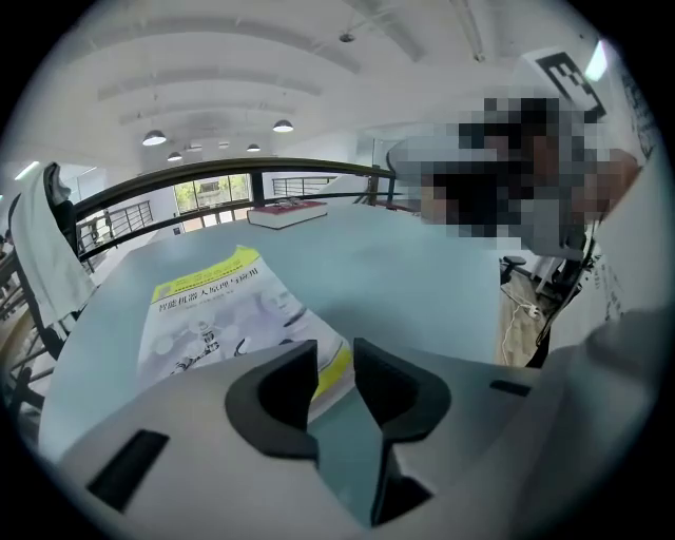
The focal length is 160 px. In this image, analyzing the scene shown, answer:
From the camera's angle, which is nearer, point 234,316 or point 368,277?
point 234,316

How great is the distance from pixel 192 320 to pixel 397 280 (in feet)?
0.948

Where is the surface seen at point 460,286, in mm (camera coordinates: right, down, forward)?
(213, 36, 230)

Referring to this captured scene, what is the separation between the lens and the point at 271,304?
179 mm

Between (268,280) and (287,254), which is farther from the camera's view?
(287,254)

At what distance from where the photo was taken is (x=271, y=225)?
47.5 centimetres

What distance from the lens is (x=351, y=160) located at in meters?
3.989

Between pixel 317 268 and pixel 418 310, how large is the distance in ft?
0.564

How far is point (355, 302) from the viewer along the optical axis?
0.204 metres

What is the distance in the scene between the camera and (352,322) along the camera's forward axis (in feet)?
0.571

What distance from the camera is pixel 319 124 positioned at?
12.563 feet

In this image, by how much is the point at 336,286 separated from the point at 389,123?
13.912 ft

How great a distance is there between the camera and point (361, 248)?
35.7cm

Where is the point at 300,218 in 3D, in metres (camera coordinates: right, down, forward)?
(-0.123, -0.161, 0.534)

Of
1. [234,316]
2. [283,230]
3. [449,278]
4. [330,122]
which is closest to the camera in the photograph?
[234,316]

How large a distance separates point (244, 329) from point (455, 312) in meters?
0.259

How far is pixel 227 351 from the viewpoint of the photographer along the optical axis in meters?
0.122

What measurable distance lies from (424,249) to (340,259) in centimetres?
22.3

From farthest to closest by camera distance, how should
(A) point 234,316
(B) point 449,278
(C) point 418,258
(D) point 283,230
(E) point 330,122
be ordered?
(E) point 330,122
(D) point 283,230
(C) point 418,258
(B) point 449,278
(A) point 234,316

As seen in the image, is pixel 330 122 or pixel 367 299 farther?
pixel 330 122

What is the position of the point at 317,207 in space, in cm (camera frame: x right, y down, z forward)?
(-6.9, -22.8, 60.1)

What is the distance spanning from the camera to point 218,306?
0.165 metres

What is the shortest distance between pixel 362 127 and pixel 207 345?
15.640 feet
